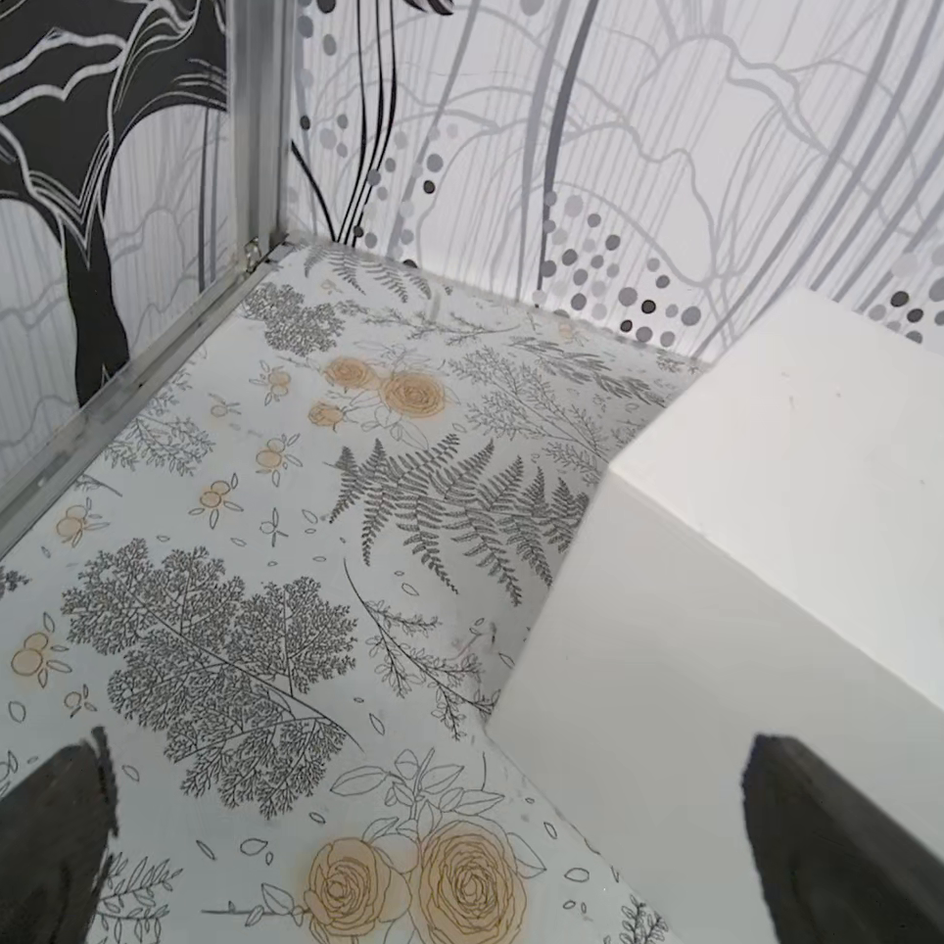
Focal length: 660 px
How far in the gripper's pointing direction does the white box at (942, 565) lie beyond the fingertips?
about 6.5 cm
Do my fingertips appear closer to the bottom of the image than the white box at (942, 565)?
yes
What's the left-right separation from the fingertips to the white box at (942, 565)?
12.9 cm right
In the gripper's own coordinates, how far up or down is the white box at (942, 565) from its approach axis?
2.0 cm down
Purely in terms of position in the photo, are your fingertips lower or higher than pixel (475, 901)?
higher
